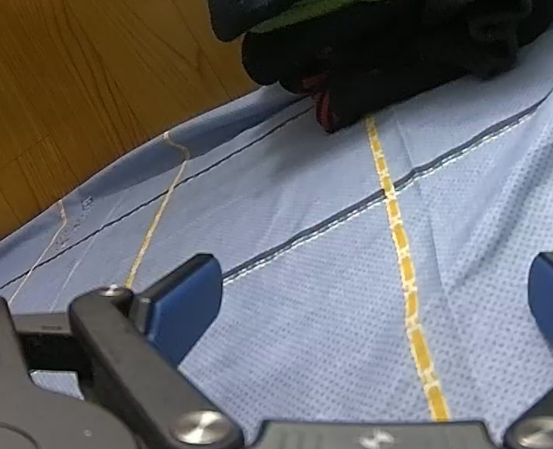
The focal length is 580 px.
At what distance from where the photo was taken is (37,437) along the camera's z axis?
0.07 m

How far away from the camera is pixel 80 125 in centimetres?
45.8

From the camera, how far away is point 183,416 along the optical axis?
7.3 cm

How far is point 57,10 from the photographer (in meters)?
0.43

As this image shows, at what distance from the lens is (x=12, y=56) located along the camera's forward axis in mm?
444

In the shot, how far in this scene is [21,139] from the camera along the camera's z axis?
1.525 feet

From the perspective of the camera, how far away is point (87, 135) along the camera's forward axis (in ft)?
1.51

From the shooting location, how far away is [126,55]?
43.8cm

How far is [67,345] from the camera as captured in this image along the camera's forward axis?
10.5cm
